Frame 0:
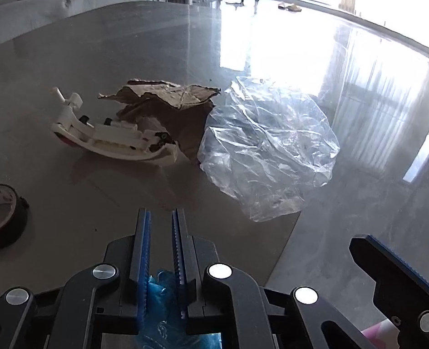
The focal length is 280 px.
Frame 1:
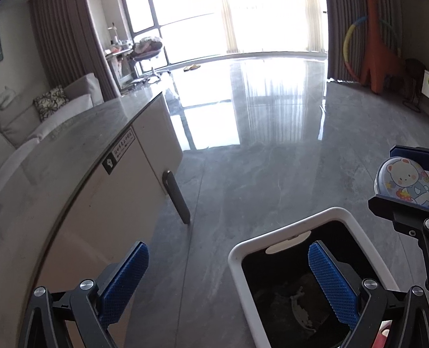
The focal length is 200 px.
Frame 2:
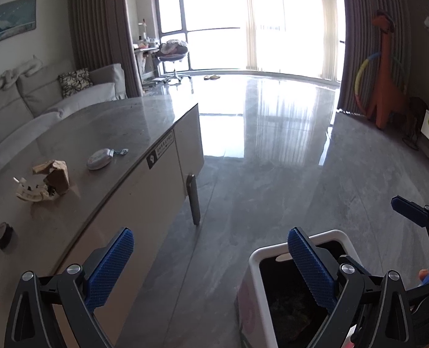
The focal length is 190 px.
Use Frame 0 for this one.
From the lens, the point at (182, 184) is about nineteen centimetres away.
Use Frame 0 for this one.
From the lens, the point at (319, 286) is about fifteen centimetres away.
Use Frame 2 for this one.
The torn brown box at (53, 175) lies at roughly twenty-two centimetres from the camera.
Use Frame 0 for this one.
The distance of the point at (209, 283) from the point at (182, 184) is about twelve centimetres.
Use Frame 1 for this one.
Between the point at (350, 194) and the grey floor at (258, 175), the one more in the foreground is the point at (350, 194).
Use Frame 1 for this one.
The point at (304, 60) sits two hundred thirty-six centimetres from the camera.
